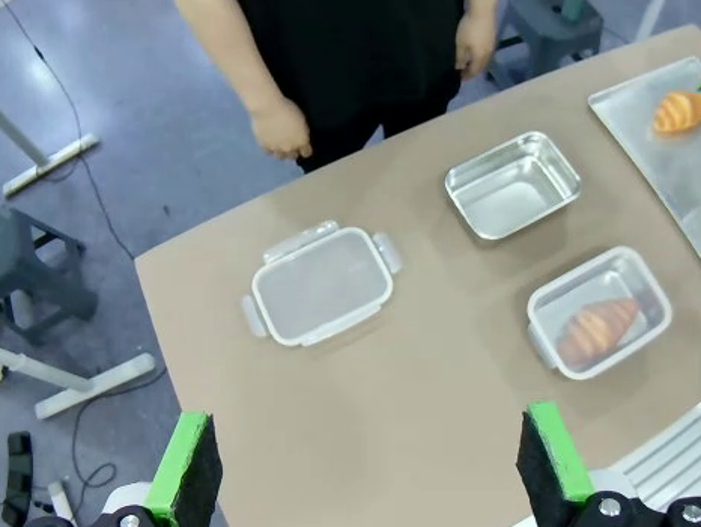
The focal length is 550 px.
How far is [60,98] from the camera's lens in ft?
7.225

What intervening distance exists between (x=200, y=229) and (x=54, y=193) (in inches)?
60.58

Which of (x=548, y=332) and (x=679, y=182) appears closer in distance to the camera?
(x=548, y=332)

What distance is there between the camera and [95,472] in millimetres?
1586

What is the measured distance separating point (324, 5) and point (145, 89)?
175.7cm

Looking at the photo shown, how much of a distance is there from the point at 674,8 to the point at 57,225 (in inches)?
113.84

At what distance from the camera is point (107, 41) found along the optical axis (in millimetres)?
2308

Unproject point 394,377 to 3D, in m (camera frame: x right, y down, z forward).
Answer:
(0.060, 0.154, 0.727)

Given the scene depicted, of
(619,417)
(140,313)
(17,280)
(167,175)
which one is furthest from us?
(167,175)

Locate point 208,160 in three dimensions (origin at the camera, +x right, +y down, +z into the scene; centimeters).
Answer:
(-53.1, -38.4, 196.7)

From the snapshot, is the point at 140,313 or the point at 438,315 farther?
the point at 140,313

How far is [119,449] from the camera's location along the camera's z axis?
161.0 cm

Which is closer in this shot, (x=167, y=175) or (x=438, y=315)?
(x=438, y=315)

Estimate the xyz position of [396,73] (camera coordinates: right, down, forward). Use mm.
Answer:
(69, -293, 804)

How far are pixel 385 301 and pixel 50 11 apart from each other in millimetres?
2843

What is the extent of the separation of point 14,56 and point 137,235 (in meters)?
1.523

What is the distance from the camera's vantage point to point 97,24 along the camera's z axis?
2.374m

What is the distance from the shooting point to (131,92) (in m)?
2.148

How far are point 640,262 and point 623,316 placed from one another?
7.9 centimetres

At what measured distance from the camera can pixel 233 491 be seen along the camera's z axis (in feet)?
2.259

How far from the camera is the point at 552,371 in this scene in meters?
0.706

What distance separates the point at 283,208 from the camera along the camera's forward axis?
83.8 cm

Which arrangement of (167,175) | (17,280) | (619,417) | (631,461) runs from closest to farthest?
(619,417)
(631,461)
(17,280)
(167,175)
